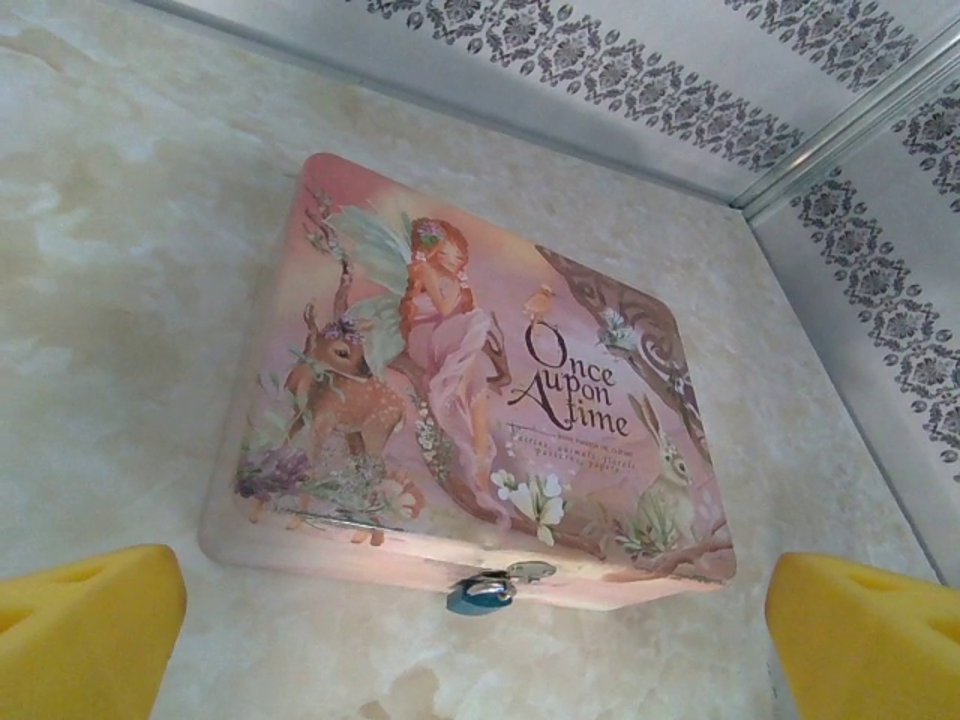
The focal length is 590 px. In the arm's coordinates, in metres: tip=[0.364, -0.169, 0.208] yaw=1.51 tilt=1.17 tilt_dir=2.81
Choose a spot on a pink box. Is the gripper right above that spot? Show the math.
Pink box: pixel (450, 405)
Going straight down, the gripper lands at: (202, 701)
Error right in the image ≈ 0.054 m
Error up in the image ≈ 0.106 m
Image right, in the arm's axes = (cos(yaw), sin(yaw)) = (cos(1.51), sin(1.51)) = (0.061, 0.998)
Image up, in the arm's axes = (-sin(yaw), cos(yaw)) = (-0.998, 0.061)
Move = error right × image right + error up × image up = 0.054 × (0.061, 0.998) + 0.106 × (-0.998, 0.061) = (-0.102, 0.060) m
New position = tip + move = (0.364, -0.169) + (-0.102, 0.060) = (0.262, -0.109) m
Length of the move = √((-0.102)² + 0.060²) = 0.118 m
Lined up (within 0.02 m)? 0.118 ≥ 0.02, so no
